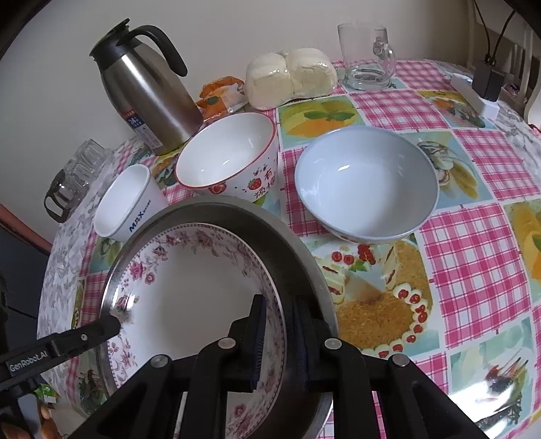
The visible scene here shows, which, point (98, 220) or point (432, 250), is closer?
point (432, 250)

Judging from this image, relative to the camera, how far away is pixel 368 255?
0.174m

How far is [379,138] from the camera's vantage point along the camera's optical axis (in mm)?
175

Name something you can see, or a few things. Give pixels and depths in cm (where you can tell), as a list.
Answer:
- steel thermos jug (146,85): 27.1 cm
- checked tablecloth (479,241)
- strawberry bowl (229,156): 27.1 cm
- glass mug (366,57)
- metal pan (302,262): 12.2 cm
- pale blue bowl (365,185): 18.9 cm

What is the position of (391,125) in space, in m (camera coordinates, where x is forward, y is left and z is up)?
(0.239, -0.153, 0.126)

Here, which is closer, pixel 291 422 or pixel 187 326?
pixel 291 422

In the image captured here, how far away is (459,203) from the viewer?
0.538 ft

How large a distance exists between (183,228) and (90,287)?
27.3 cm

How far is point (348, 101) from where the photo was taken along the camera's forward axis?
291mm

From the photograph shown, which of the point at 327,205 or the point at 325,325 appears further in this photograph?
the point at 327,205

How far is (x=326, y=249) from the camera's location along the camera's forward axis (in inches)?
7.39

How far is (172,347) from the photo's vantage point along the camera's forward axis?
15.7 centimetres

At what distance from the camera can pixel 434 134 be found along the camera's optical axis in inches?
8.43

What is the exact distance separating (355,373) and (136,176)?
0.337m

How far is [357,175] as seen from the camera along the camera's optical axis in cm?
19.2

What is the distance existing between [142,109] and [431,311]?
45.7 cm

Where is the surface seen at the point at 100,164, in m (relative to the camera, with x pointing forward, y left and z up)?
(0.472, 0.470, 0.169)

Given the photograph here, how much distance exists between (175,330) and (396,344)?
184mm
